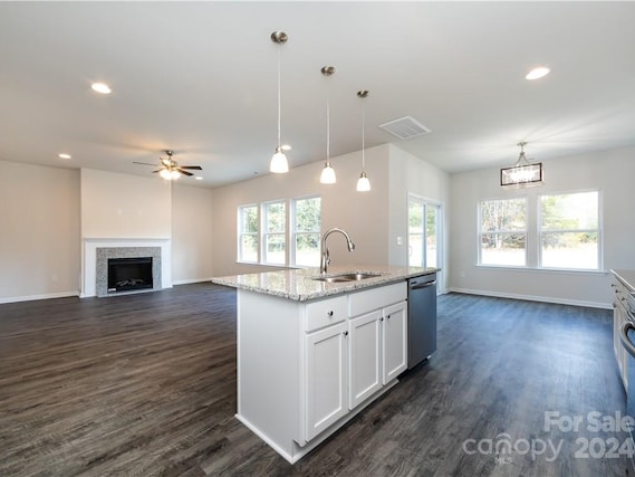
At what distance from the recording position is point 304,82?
9.41 ft

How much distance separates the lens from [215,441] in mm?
1821

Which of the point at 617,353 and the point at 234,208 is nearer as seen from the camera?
the point at 617,353

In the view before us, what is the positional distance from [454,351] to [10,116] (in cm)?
607

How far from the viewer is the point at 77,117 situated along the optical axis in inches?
141

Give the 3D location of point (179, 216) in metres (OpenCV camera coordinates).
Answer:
(-3.86, -0.62, 8.06)

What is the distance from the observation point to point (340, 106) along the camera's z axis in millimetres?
3447

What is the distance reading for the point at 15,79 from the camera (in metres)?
2.69

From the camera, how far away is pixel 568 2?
78.3 inches

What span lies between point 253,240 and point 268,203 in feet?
3.76

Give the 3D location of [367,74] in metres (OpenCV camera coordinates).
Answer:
(0.46, -1.51, 2.78)

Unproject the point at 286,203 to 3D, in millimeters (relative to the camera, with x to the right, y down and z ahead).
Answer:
(-722, -778, 6682)

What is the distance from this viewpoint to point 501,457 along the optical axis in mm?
1795

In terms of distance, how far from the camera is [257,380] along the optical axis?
6.39ft

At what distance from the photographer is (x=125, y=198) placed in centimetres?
667

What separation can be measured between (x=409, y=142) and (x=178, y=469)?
187 inches

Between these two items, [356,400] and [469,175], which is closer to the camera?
[356,400]

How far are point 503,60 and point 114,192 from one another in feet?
24.0

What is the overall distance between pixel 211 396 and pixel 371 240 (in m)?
3.41

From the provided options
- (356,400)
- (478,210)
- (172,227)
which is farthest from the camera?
(172,227)

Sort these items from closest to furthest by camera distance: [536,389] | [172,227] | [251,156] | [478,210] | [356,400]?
[356,400] → [536,389] → [251,156] → [478,210] → [172,227]

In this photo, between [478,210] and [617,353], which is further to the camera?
[478,210]

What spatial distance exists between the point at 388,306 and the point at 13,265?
7416 millimetres
